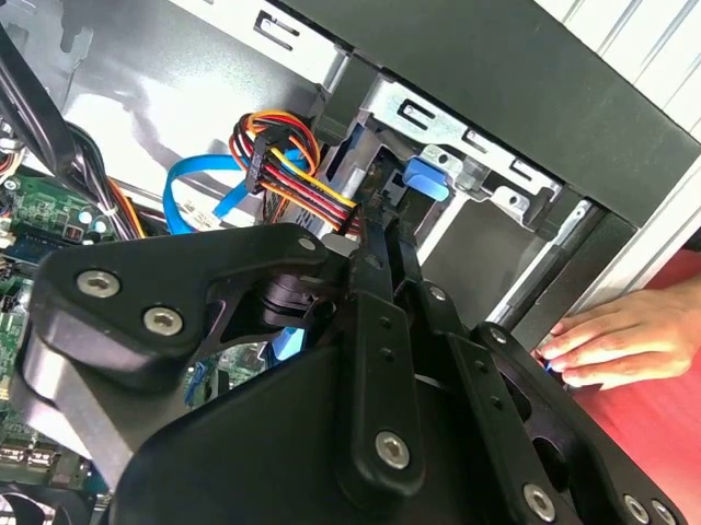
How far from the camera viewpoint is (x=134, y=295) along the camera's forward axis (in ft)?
0.241

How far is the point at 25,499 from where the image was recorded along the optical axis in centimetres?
32.6

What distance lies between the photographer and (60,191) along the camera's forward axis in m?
0.270

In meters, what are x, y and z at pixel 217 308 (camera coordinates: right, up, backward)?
(-0.028, -0.011, -0.093)

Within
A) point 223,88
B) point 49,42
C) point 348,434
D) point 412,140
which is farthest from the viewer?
point 223,88

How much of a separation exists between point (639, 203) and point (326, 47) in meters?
0.129

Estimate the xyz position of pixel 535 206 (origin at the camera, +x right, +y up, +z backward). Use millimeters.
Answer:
(72, 21, -167)

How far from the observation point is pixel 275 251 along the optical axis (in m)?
0.105

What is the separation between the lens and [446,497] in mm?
71

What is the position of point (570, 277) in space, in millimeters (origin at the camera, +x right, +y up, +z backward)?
(89, -7, -174)

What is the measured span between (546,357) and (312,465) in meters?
0.425

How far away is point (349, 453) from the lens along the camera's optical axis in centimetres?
6.4

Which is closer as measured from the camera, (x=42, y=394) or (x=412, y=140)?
(x=42, y=394)

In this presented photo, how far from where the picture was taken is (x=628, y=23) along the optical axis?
295 mm

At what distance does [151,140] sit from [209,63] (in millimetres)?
62

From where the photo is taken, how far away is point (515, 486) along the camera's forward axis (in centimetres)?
6.7

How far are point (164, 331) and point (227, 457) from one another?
23 millimetres

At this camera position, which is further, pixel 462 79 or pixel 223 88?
pixel 223 88

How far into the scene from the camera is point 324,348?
89 millimetres

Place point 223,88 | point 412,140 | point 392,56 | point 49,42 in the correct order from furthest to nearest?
point 223,88
point 49,42
point 412,140
point 392,56

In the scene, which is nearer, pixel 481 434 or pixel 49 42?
pixel 481 434

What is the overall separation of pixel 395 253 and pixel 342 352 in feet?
0.205

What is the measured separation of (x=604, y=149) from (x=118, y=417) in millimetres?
160
